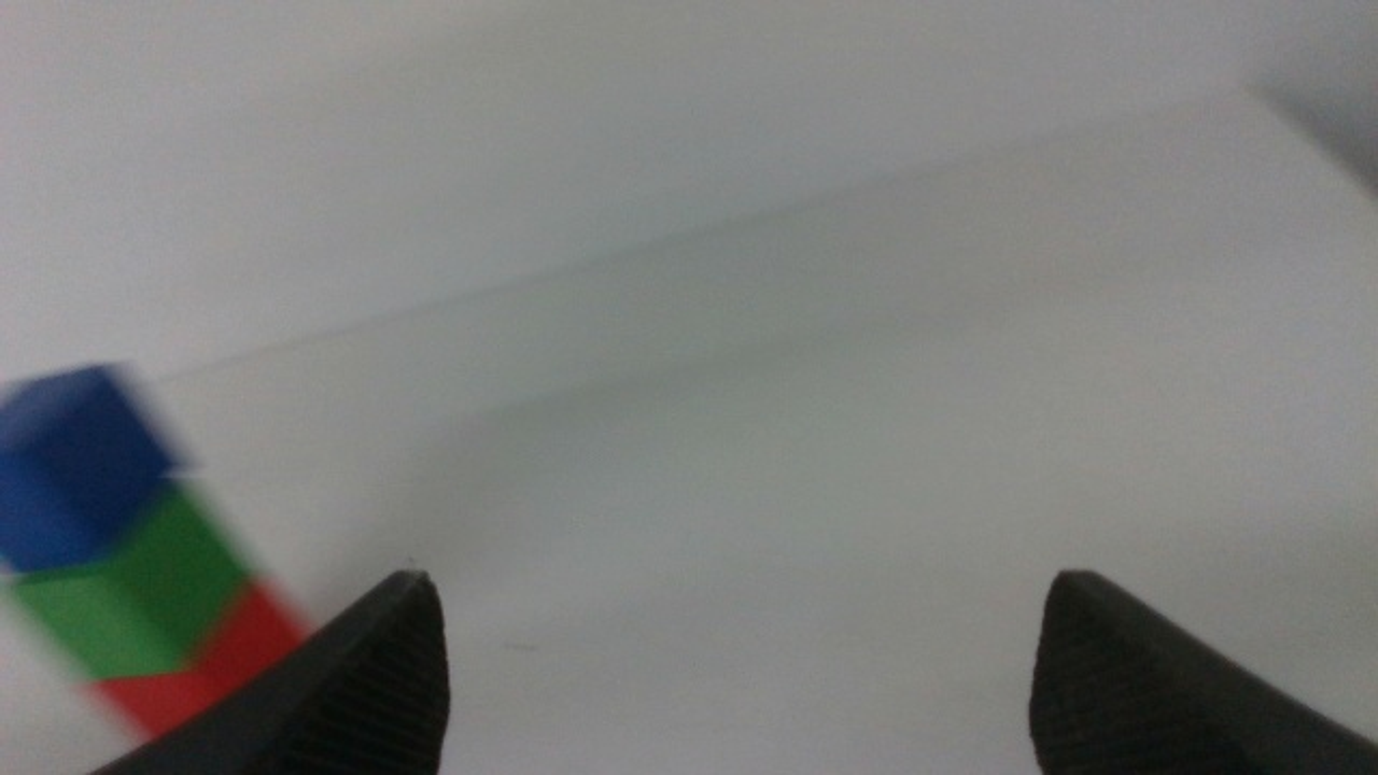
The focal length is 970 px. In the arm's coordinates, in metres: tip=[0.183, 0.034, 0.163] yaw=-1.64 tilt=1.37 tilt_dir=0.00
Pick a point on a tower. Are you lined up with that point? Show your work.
Tower: pixel (130, 562)
Spot straight below the gripper: below the image
Error right in the image ≈ -0.226 m
Error up in the image ≈ 0.161 m
Image right, in the arm's axes = (cos(yaw), sin(yaw)) = (cos(-1.64), sin(-1.64)) = (-0.069, -0.998)
Image up, in the arm's axes = (-sin(yaw), cos(yaw)) = (0.998, -0.069)
Move = error right × image right + error up × image up = -0.226 × (-0.069, -0.998) + 0.161 × (0.998, -0.069) = (0.176, 0.214) m
Goal = tip + move = (0.183, 0.034) + (0.176, 0.214) = (0.359, 0.248) m
Length of the move = √(0.176² + 0.214²) = 0.277 m
Lined up (within 0.02 m)? 0.277 ≥ 0.02, so no
